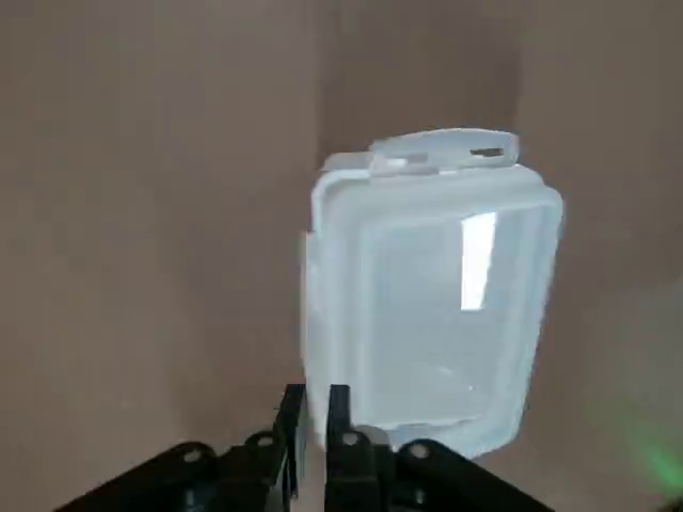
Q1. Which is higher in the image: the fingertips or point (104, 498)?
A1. the fingertips

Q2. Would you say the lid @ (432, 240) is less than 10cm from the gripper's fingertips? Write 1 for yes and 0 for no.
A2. 0

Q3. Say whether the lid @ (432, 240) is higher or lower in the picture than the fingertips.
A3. higher

